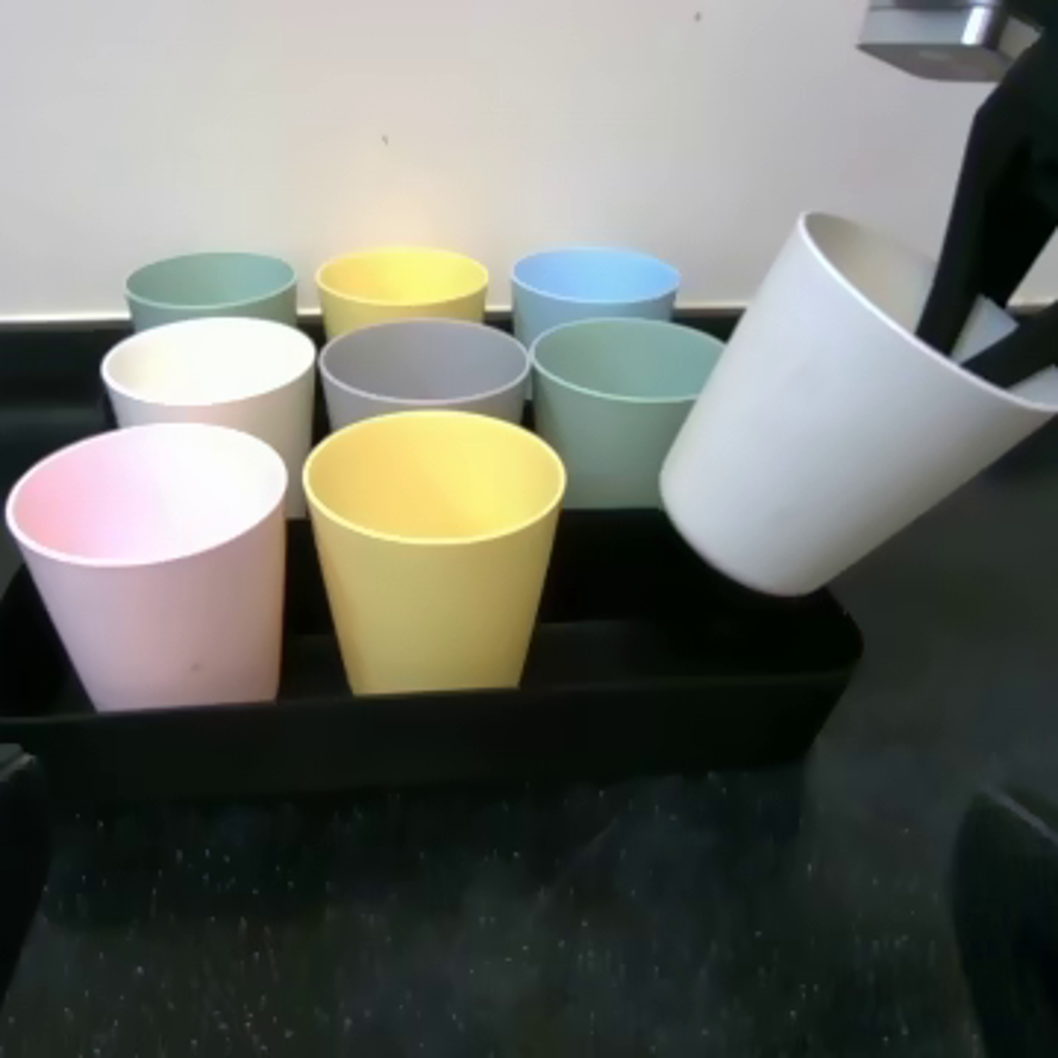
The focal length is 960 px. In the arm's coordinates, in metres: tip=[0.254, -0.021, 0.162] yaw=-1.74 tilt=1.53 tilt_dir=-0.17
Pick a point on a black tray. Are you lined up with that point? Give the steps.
Black tray: at (415, 739)
Spot straight below the gripper: below the picture
Offset right in the picture ≈ -0.018 m
Offset up in the picture ≈ 0.145 m
Picture right, in the arm's axes = (cos(yaw), sin(yaw)) = (cos(-1.74), sin(-1.74)) = (-0.168, -0.986)
Picture up, in the arm's axes = (-sin(yaw), cos(yaw)) = (0.986, -0.168)
Move = offset right × picture right + offset up × picture up = -0.018 × (-0.168, -0.986) + 0.145 × (0.986, -0.168) = (0.146, -0.007) m
New position = tip + move = (0.254, -0.021) + (0.146, -0.007) = (0.400, -0.028) m
Distance to move = √(0.146² + (-0.007)²) = 0.146 m
Lined up (within 0.02 m)? 0.146 ≥ 0.02, so no
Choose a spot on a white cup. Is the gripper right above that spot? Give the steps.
White cup: at (824, 415)
Spot straight below the gripper: below the picture
Offset right in the picture ≈ 0.078 m
Offset up in the picture ≈ 0.146 m
Picture right, in the arm's axes = (cos(yaw), sin(yaw)) = (cos(-1.74), sin(-1.74)) = (-0.168, -0.986)
Picture up, in the arm's axes = (-sin(yaw), cos(yaw)) = (0.986, -0.168)
Move = offset right × picture right + offset up × picture up = 0.078 × (-0.168, -0.986) + 0.146 × (0.986, -0.168) = (0.131, -0.101) m
New position = tip + move = (0.254, -0.021) + (0.131, -0.101) = (0.385, -0.122) m
Distance to move = √(0.131² + (-0.101)²) = 0.165 m
Lined up (within 0.02 m)? 0.165 ≥ 0.02, so no
